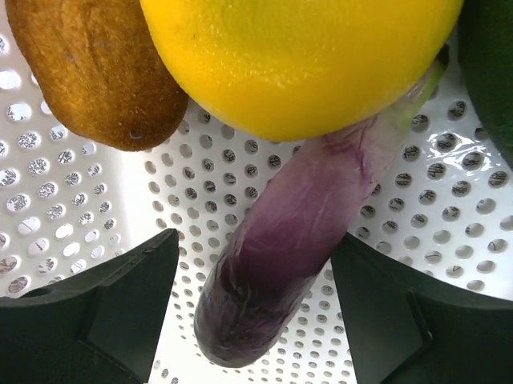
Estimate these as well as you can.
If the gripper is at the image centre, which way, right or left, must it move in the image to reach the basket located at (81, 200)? left
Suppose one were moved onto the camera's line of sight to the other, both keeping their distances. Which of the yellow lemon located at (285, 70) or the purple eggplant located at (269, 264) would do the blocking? the yellow lemon
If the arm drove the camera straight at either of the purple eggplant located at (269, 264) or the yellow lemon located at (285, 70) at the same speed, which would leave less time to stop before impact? the yellow lemon
